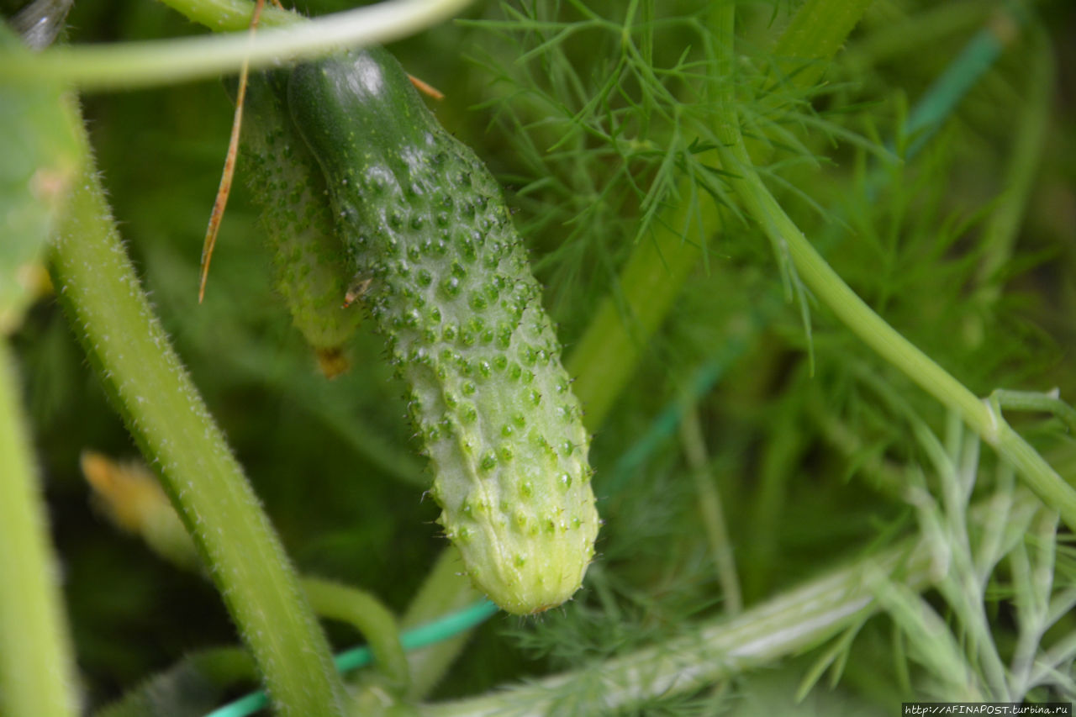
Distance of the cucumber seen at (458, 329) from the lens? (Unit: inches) 8.6 in
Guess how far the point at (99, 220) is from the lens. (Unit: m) 0.227 m
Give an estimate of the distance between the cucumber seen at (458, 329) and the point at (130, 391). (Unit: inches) 2.2 in
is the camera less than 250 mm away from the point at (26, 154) yes
